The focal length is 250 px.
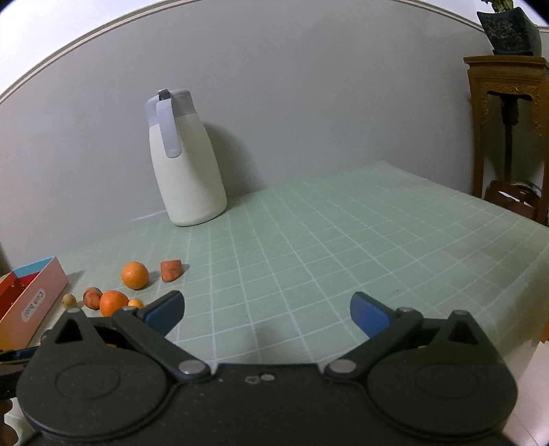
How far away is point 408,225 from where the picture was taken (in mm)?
314

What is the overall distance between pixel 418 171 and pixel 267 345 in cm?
72.8

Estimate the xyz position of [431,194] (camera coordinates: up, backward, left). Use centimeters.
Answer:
(7.2, -39.3, -29.5)

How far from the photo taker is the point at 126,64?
1.444 ft

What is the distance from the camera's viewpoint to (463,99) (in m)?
0.611

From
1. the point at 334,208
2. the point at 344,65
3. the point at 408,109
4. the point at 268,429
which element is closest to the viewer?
the point at 268,429

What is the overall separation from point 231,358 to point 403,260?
0.662 ft

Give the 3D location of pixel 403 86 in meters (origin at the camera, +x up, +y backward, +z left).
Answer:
(0.423, -0.572, -0.388)

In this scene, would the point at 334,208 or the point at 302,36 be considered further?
the point at 302,36

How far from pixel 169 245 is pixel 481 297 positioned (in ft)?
1.488

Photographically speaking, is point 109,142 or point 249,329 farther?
point 109,142

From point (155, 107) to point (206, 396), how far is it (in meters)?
0.481

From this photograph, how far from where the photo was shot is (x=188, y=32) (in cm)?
44.0

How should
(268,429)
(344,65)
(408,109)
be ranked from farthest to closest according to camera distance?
1. (408,109)
2. (344,65)
3. (268,429)

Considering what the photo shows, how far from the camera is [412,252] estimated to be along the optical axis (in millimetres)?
259

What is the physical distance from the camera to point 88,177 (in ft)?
1.716

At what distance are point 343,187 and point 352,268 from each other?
0.958 ft

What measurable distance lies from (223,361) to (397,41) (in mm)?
846

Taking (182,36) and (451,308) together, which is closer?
(451,308)

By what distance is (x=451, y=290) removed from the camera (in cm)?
18.8

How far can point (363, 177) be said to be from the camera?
546 millimetres

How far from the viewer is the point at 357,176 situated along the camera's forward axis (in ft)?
1.846

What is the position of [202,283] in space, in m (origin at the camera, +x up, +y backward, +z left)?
(-0.061, -0.301, 0.080)
